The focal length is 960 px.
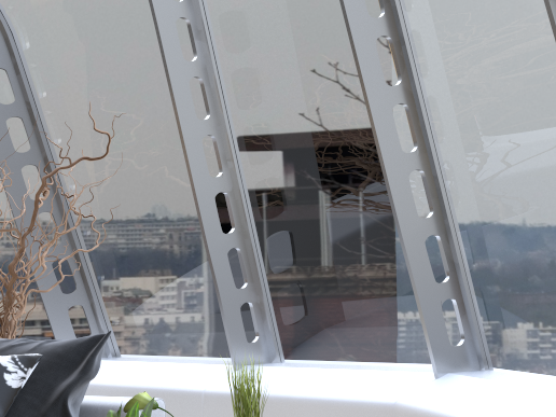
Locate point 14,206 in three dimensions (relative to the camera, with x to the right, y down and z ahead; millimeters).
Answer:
(-1558, -10, 5895)

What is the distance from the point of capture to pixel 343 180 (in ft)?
15.0

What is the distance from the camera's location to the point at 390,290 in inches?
179

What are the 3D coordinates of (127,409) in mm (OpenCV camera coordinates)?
(-474, 641, 3090)

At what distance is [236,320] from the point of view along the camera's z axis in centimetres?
498

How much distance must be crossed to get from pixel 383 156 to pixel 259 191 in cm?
106

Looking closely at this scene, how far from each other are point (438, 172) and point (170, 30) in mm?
1542

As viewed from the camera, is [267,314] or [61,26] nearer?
[267,314]

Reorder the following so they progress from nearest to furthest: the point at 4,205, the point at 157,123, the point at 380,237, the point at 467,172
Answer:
the point at 467,172
the point at 380,237
the point at 157,123
the point at 4,205

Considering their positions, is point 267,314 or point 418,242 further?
point 267,314

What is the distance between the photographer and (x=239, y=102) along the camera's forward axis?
4.89m

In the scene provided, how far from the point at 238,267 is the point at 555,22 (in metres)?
2.91

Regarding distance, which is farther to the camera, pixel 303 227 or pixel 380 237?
pixel 303 227

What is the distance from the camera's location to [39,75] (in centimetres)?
587

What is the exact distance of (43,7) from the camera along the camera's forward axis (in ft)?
18.6

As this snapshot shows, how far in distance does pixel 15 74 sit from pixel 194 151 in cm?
170

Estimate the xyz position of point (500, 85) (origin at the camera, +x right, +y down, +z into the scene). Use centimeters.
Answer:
(83, -46, 352)

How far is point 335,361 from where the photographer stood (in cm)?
489

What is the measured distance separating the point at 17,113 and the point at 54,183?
18.4 inches

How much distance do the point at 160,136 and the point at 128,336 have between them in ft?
4.42

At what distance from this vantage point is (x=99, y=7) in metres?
5.39

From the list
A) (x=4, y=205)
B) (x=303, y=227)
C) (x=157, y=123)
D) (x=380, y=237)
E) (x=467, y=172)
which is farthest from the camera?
(x=4, y=205)

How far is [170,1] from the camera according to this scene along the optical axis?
4.80 meters
